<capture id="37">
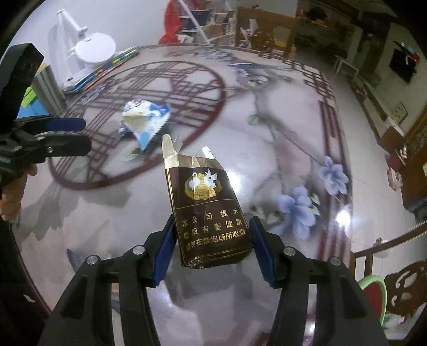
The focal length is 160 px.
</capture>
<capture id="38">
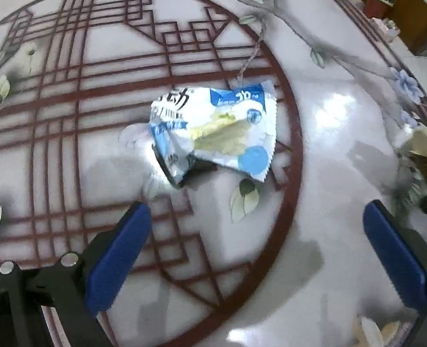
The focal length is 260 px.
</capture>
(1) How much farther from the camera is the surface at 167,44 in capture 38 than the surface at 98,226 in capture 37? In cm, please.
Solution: 8.2 centimetres
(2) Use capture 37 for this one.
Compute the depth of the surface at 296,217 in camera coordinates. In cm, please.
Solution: 16.3 centimetres
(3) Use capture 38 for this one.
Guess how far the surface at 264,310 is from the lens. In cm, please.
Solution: 15.8 centimetres
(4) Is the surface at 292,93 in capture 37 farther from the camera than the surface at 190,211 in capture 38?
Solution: yes
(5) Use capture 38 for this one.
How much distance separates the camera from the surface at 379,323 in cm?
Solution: 15.5 centimetres
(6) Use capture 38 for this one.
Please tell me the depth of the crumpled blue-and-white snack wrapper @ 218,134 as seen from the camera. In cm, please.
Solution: 17.0 centimetres
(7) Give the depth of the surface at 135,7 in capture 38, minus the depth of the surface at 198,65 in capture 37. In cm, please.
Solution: -9.6 centimetres
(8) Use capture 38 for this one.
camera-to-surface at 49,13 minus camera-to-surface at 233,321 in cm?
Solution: 8.6 centimetres
